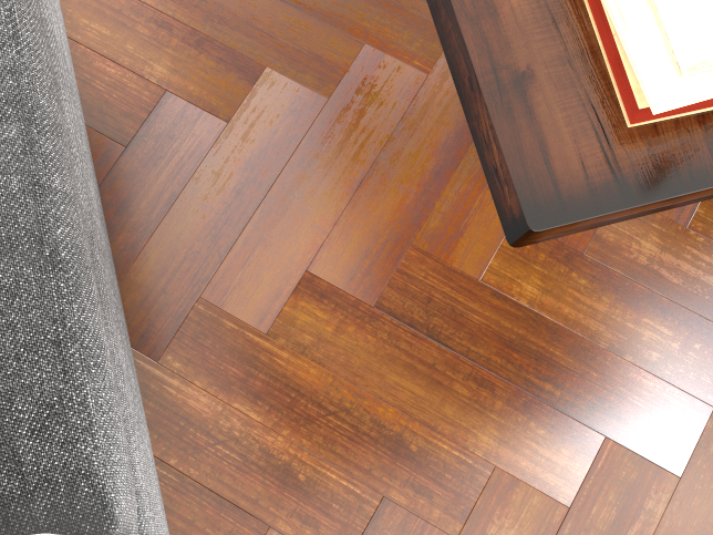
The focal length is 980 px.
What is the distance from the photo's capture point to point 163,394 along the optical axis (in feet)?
5.35

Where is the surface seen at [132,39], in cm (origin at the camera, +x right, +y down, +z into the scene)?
(-42, -43, 185)

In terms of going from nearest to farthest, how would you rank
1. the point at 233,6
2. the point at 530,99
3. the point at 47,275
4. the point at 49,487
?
the point at 530,99
the point at 49,487
the point at 47,275
the point at 233,6

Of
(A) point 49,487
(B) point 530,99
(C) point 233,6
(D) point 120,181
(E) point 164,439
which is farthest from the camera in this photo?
(C) point 233,6

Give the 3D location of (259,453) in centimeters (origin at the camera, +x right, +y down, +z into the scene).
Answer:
(-16, 31, 160)

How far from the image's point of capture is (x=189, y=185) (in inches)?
69.1

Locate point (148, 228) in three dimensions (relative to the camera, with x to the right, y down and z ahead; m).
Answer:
(-0.37, -0.07, 1.73)

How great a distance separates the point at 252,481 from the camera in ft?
5.20

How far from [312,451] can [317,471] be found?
0.03 m

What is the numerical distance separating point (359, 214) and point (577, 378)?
0.47 m

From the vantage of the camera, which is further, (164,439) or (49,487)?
(164,439)

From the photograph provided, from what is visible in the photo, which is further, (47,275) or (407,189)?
(407,189)

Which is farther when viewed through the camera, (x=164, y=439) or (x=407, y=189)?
(x=407, y=189)

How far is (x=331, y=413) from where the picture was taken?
1.62 meters

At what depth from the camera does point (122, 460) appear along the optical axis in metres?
1.29

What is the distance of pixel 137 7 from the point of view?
1.87 metres

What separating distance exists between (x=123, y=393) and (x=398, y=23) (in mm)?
875

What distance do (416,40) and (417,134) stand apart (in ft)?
0.64

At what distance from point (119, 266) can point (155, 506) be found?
45cm

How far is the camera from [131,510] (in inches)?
50.6

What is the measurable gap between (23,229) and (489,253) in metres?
0.79

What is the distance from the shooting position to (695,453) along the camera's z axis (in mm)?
1611

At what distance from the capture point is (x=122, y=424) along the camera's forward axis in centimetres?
133
